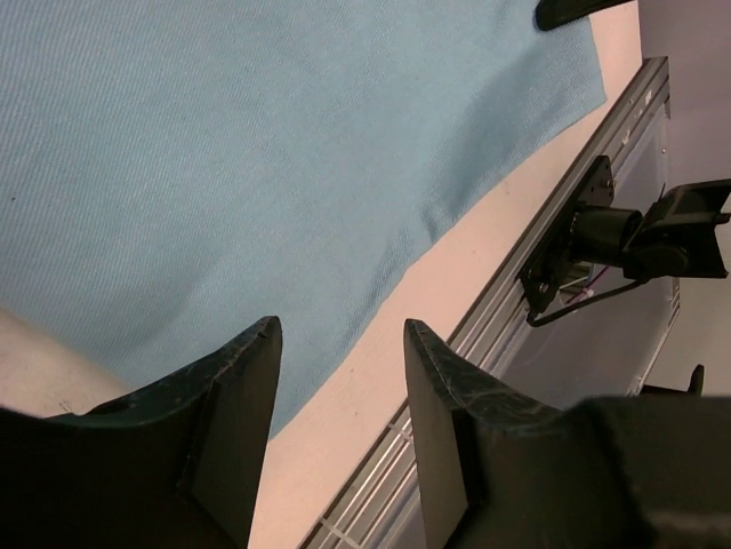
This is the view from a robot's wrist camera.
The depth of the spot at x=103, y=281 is 7.9 inches.
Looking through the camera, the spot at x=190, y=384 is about 3.5 inches away.
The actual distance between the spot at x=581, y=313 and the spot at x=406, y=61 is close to 17.8 inches.
